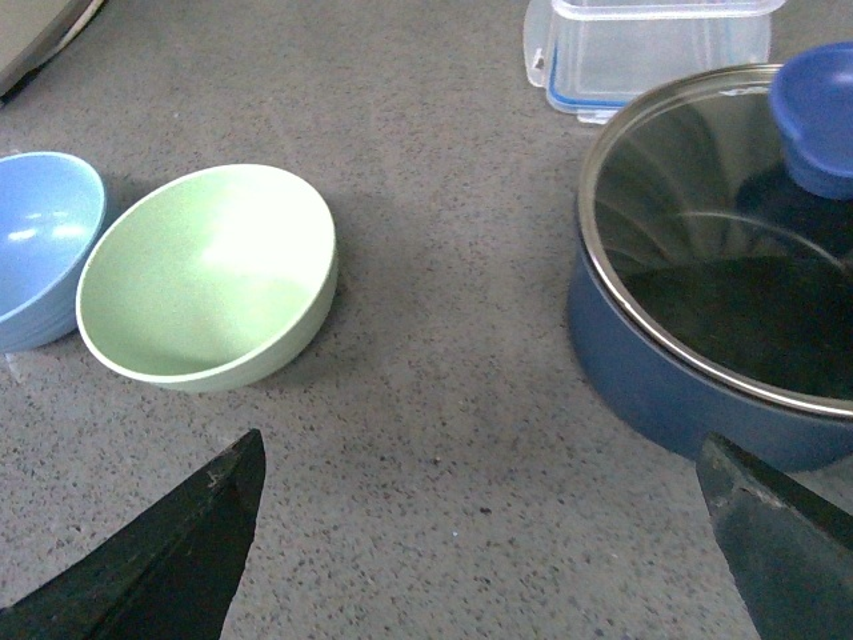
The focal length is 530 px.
<question>Sorting detections by x ascending, would the green bowl at (205,290) come before or after an object sitting exactly at the image centre?</question>
<answer>before</answer>
<question>Because of the green bowl at (205,290), which side of the frame is the safe lane, right or left?</question>
<answer>right</answer>
